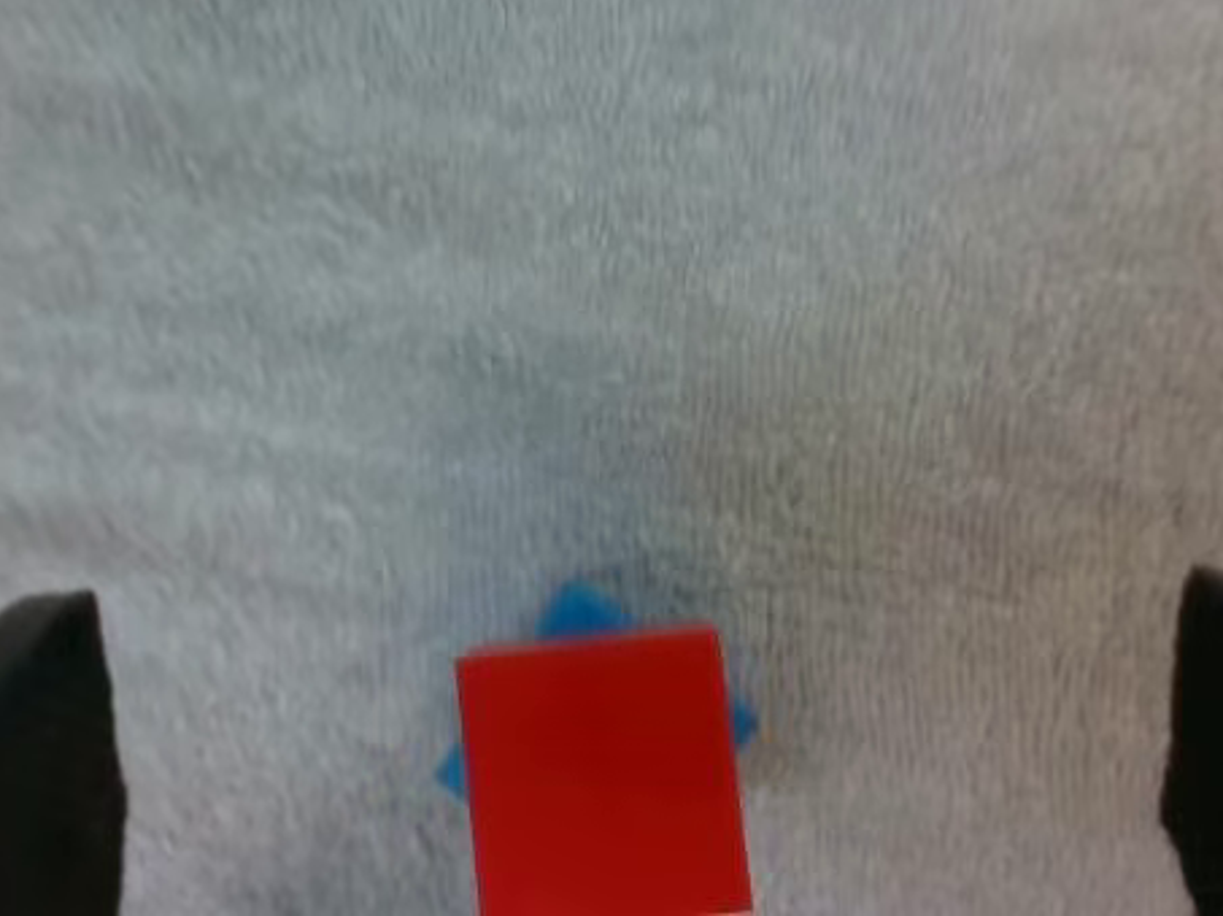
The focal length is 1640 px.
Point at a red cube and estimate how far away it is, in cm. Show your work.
Pixel: (603, 771)
Edges: (471, 794), (734, 768)
Size in the image = sqrt((734 - 471)**2 + (794 - 768)**2) = 264 px
True size ~ 3.8 cm
Distance from the camera = focal length * true size / size in the image = 1640 * 3.8 / 264 = 23.6 cm
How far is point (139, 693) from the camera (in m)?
0.31
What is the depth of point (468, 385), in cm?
31.6
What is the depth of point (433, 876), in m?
0.31
